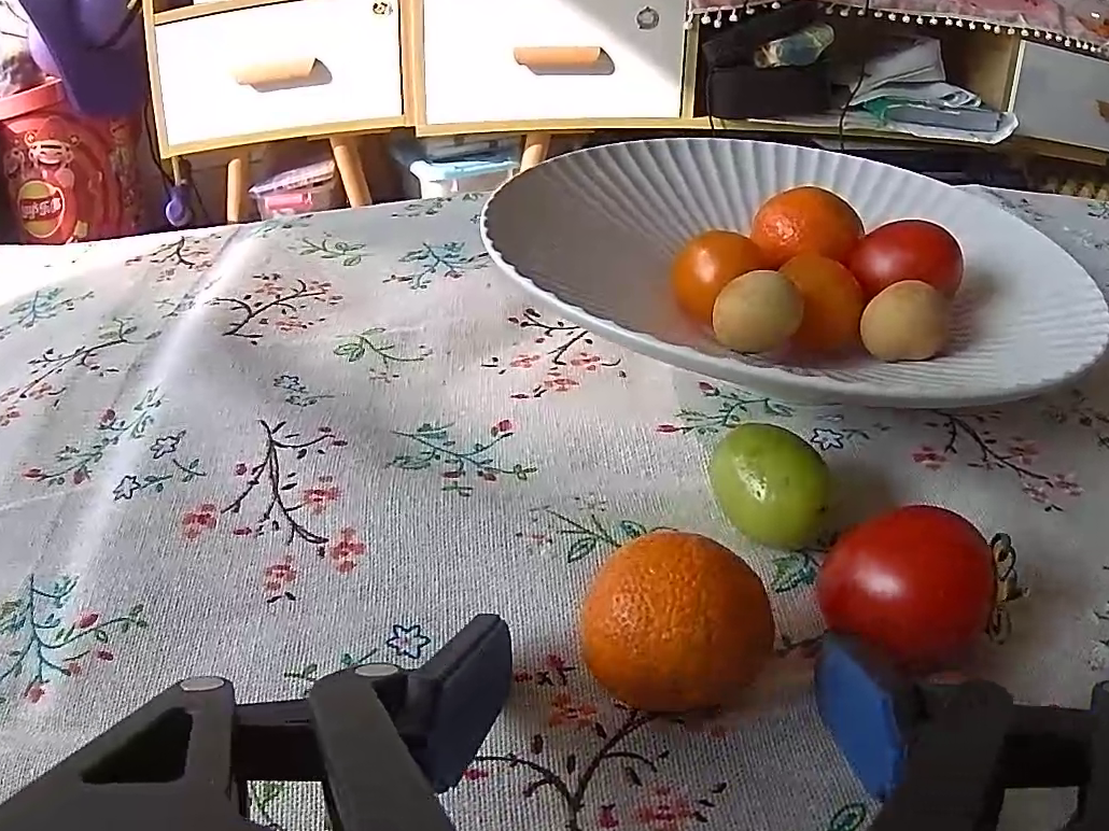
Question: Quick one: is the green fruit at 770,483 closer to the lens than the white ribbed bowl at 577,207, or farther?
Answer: Closer

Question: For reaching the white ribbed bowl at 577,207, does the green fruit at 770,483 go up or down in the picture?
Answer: Up

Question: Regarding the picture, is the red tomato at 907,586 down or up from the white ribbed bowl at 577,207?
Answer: Down

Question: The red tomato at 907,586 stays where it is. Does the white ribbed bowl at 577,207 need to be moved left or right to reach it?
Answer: Right

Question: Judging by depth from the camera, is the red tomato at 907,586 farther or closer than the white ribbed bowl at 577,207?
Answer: Closer

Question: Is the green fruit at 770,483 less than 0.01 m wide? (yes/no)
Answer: No

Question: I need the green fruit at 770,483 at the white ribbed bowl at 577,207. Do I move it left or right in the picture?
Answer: Left

